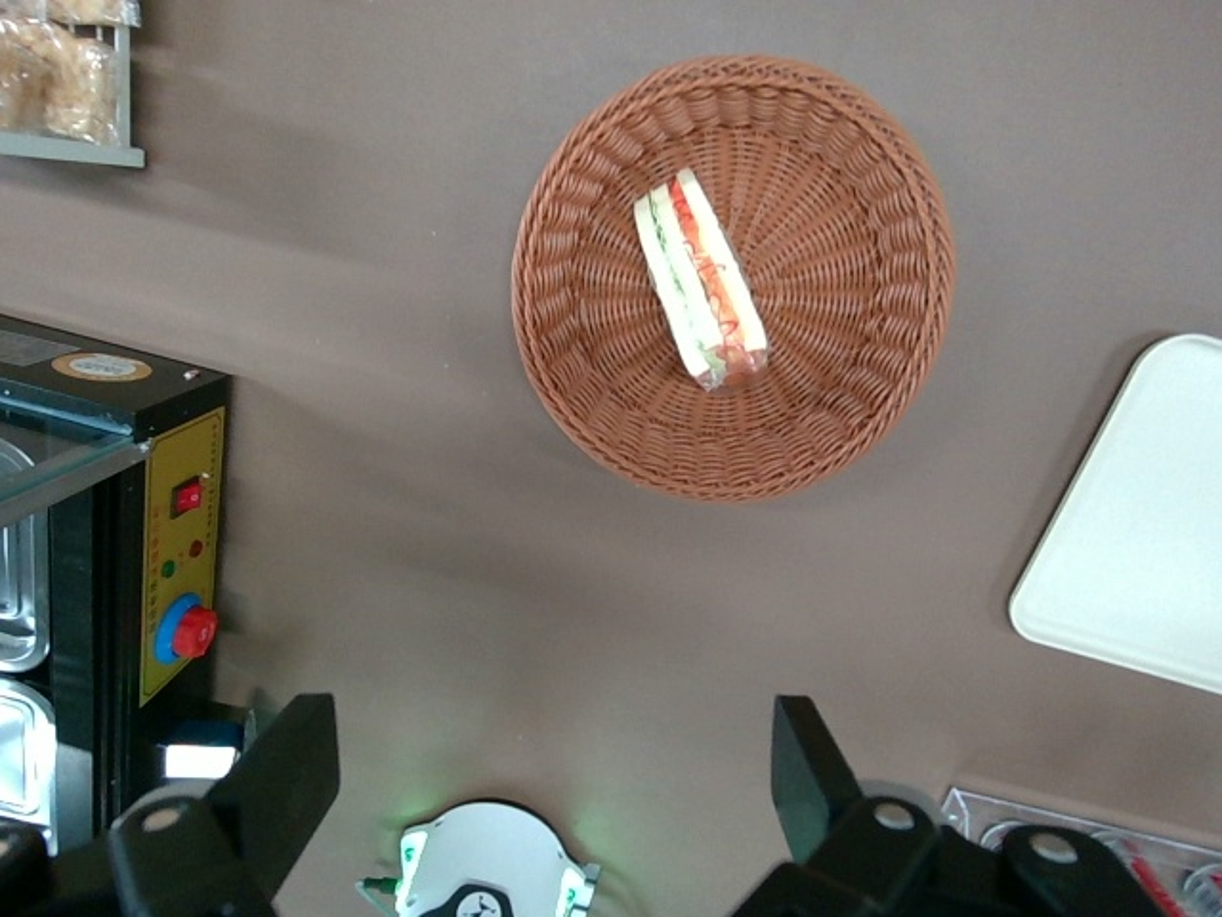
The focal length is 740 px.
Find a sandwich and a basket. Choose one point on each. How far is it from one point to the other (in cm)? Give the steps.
Sandwich: at (699, 281), depth ≈ 45.7 cm
Basket: at (839, 402), depth ≈ 54.6 cm
Difference in the image plane ≈ 13.1 cm
Depth difference = 54.6 - 45.7 = 8.9 cm
Total distance = √(difference in the image plane² + depth difference²) = √(13.1² + 8.9²) = 15.8 cm
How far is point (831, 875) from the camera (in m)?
0.089
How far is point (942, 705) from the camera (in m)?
0.653
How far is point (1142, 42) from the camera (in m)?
0.477
